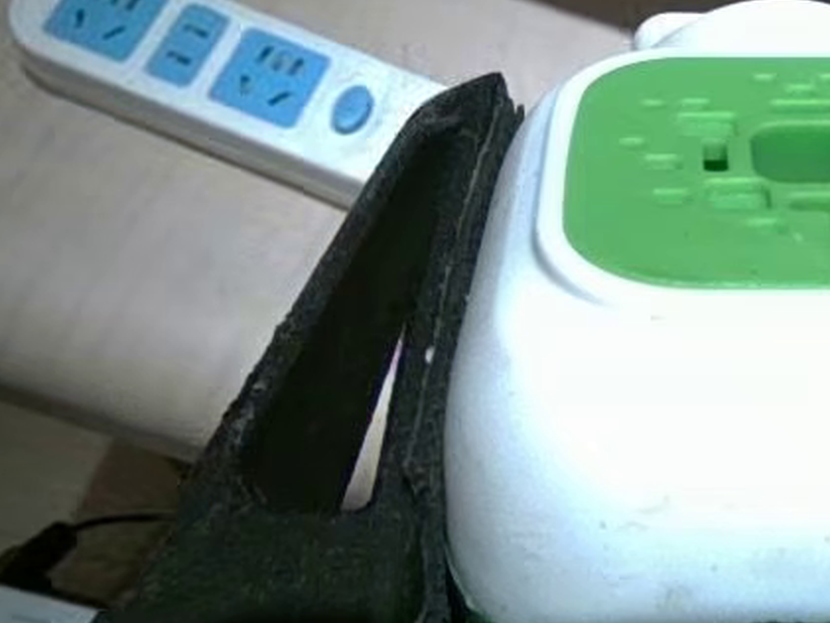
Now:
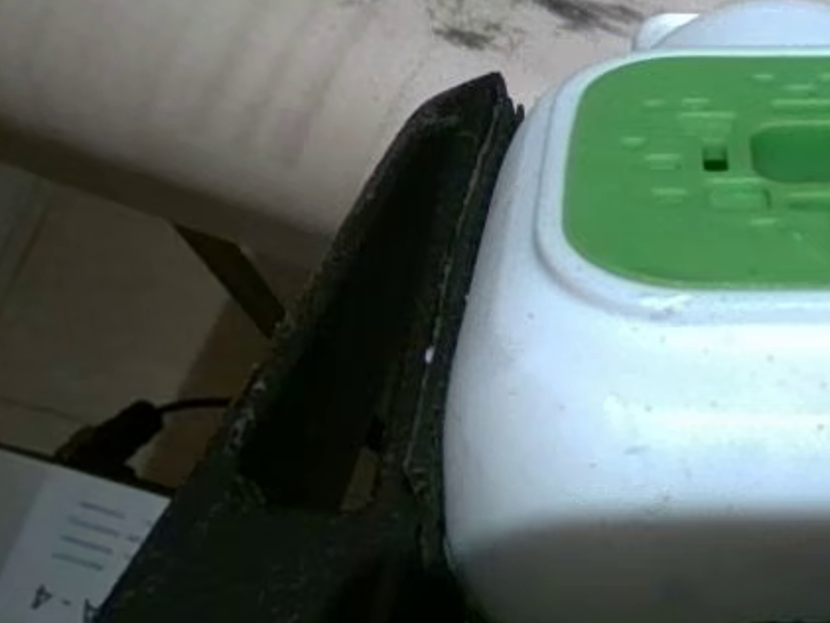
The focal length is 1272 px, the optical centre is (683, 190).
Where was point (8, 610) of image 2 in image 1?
out of view
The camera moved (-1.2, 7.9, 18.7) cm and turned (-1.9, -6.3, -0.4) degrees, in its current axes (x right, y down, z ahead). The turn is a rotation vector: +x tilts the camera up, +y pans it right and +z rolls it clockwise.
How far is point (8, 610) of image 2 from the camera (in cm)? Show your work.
Match in image 1: out of view, so can't triangulate
Estimated depth ~ 75.6 cm
